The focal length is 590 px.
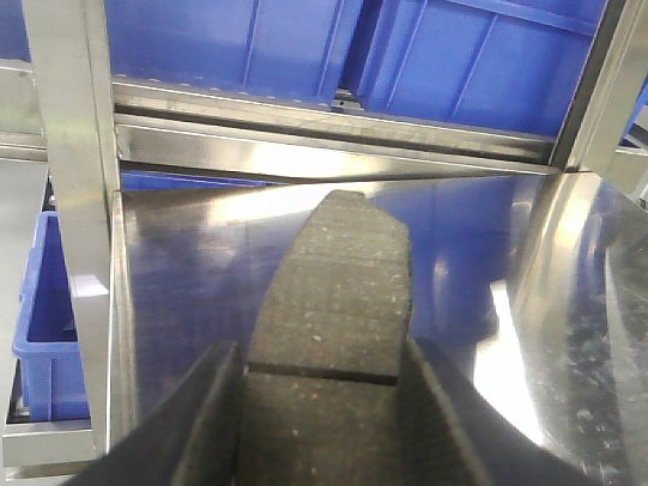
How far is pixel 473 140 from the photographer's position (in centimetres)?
77.9

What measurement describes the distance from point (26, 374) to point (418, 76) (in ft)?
2.221

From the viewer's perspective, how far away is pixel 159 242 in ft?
1.819

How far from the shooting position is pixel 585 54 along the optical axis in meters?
0.791

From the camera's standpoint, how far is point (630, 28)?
686 mm

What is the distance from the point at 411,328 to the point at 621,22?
1.528 ft

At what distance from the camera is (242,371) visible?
11.8cm

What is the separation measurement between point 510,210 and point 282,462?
2.014 feet

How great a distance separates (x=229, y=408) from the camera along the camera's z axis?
101 mm

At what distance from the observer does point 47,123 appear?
21.88 inches

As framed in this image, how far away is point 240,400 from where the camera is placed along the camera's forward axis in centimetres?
11.1

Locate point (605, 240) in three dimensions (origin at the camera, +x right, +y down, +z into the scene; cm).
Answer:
(30.8, -0.3, 65.3)

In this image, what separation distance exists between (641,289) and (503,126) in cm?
33.6

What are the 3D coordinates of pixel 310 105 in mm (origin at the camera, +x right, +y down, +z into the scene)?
(-16, -162, 693)

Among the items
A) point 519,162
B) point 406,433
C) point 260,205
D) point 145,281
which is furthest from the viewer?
point 519,162

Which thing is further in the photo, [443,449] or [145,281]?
[145,281]

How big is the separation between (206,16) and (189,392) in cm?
66.2

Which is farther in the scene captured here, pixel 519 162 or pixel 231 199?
pixel 519 162

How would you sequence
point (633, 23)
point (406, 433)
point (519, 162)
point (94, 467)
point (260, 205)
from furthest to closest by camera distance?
point (519, 162)
point (633, 23)
point (260, 205)
point (406, 433)
point (94, 467)

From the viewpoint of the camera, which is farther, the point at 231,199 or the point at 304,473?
the point at 231,199

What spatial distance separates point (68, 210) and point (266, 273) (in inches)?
9.25

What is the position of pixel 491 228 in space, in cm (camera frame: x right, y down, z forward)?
(18.3, -1.6, 64.8)

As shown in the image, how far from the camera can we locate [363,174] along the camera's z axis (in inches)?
28.23
